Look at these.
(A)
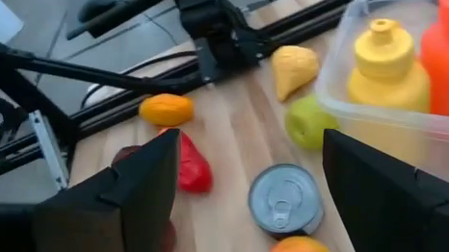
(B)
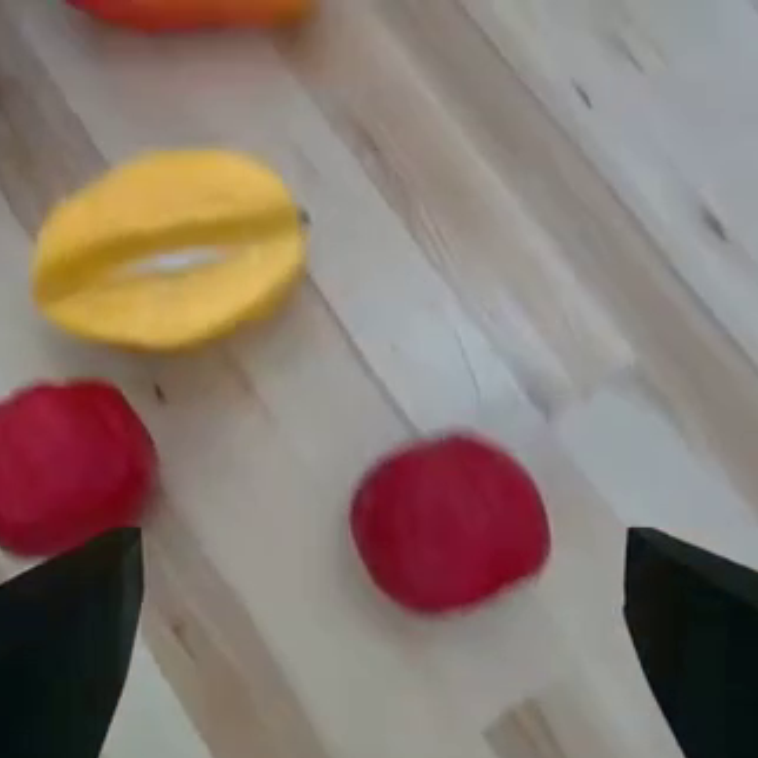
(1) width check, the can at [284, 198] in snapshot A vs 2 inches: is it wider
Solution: Yes
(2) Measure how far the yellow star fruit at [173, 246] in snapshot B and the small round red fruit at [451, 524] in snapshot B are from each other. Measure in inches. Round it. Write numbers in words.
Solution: Five inches
